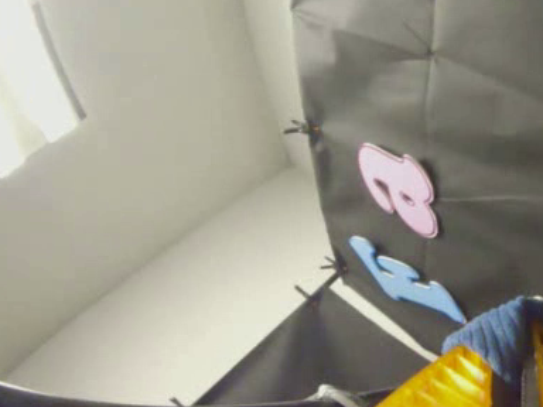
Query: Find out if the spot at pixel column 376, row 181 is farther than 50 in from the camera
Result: No
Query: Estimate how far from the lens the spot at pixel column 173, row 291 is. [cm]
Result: 245.1 cm
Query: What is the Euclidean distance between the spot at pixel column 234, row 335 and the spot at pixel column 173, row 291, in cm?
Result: 49.3 cm
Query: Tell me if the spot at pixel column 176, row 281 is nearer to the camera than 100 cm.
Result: No
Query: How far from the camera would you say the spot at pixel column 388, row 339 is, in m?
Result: 1.320 m
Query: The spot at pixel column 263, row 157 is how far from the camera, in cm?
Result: 264.8 cm
